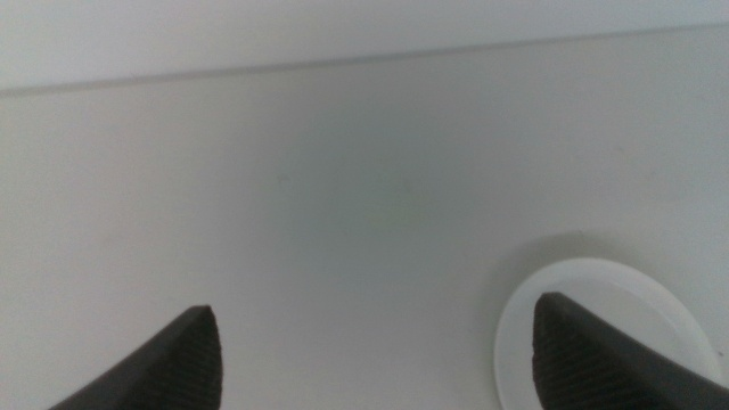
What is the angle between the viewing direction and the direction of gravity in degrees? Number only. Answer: 27
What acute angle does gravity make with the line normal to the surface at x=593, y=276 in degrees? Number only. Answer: 6
